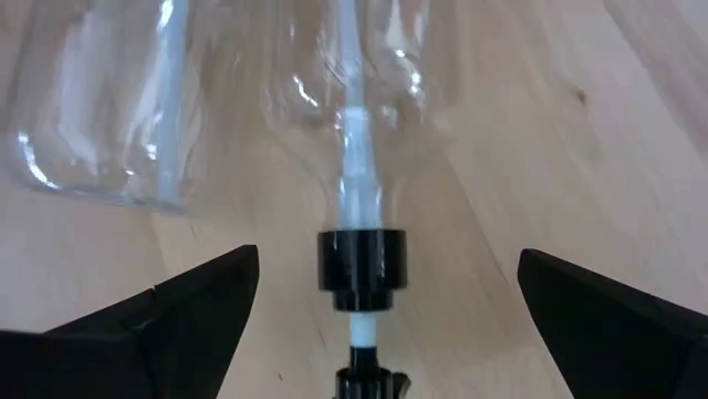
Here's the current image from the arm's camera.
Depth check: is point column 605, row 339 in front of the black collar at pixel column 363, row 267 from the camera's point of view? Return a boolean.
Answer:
true
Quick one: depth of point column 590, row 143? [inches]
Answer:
about 6.2 in
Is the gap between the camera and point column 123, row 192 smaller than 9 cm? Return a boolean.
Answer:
false
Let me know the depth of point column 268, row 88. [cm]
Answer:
about 17.9 cm
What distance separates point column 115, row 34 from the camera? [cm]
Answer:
about 19.5 cm
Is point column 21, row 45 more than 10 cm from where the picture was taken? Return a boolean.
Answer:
true
